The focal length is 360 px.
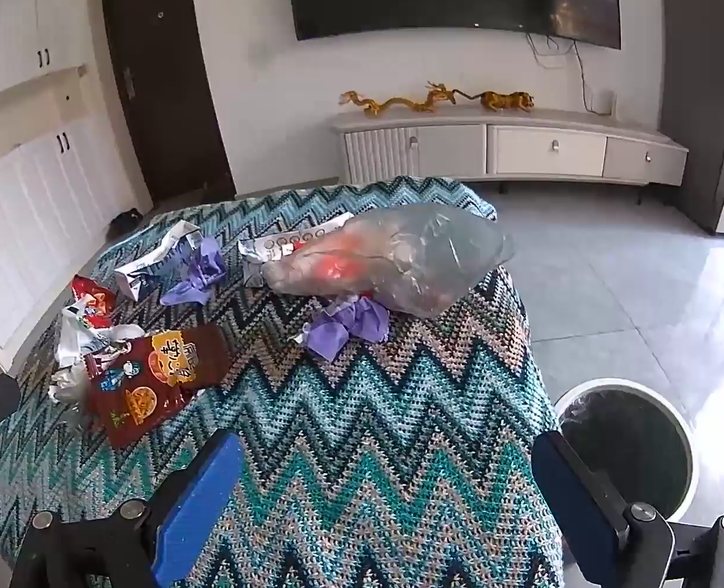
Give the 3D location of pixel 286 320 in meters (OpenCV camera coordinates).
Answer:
(-0.066, 0.022, 0.314)

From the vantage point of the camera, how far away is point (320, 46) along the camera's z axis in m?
1.363

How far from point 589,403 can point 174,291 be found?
55.0 cm

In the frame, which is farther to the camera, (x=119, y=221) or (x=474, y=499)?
(x=119, y=221)

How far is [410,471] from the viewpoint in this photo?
18.8 centimetres

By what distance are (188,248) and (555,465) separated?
1.546 ft

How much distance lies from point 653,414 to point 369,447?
1.539 ft

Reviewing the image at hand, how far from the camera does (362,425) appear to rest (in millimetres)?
218

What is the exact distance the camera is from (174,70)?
186.8 cm

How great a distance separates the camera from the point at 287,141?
1650mm

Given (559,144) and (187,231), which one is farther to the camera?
(559,144)

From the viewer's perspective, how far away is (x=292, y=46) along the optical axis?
1359mm

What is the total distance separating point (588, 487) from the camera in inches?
2.52

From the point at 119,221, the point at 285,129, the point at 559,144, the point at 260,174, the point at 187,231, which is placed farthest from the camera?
the point at 119,221

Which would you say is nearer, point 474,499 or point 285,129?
point 474,499

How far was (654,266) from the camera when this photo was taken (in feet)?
3.423

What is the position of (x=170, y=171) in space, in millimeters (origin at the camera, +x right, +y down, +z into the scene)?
(-1414, -929, 2316)

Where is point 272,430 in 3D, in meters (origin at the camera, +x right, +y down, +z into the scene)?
(-0.060, 0.088, 0.222)

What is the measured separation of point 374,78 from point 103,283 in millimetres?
1447

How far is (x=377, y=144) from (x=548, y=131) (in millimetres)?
743

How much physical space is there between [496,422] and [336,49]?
167.9 centimetres

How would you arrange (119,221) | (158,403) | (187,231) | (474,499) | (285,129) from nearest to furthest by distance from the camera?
(474,499), (158,403), (187,231), (285,129), (119,221)

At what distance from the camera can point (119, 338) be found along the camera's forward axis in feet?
0.931
